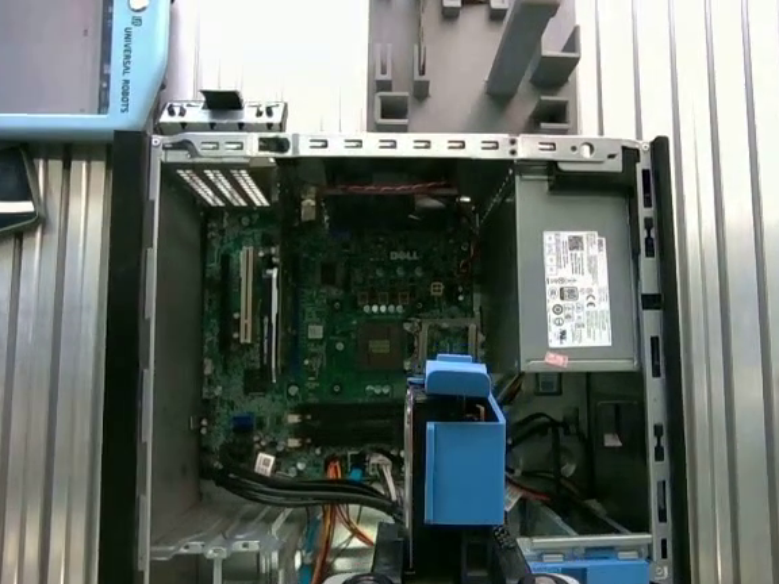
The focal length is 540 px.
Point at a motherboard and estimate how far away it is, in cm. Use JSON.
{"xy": [333, 294], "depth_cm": 48.8}
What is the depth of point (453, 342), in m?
0.488
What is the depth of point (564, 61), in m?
0.494
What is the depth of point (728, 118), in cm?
53.9
